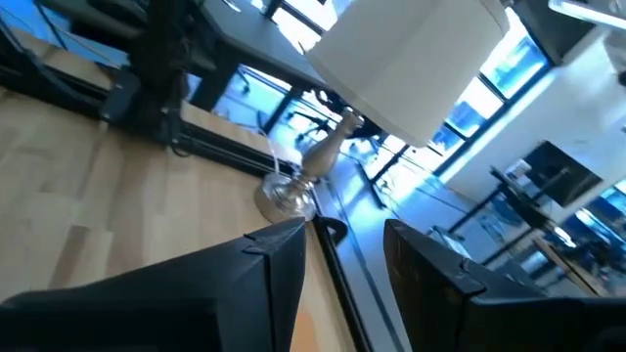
Depth to the surface at x=424, y=132, please.
Options: 73.5cm | 47.5cm
47.5cm

Depth estimate for the surface at x=337, y=291, please.
Options: 26.3cm | 123.7cm | 57.0cm | 268.5cm
57.0cm

Distance of the surface at x=184, y=59 from the lens?
Options: 24.8cm | 49.9cm | 35.2cm | 17.5cm
49.9cm

i need the depth for the surface at x=132, y=200
Options: 44.7cm | 92.6cm | 21.5cm
44.7cm

which one is more distant the surface at x=237, y=213 or the surface at x=379, y=179
Options: the surface at x=379, y=179 | the surface at x=237, y=213
the surface at x=379, y=179

Under 30cm from the camera, the surface at x=110, y=72?
Options: Yes | No
No

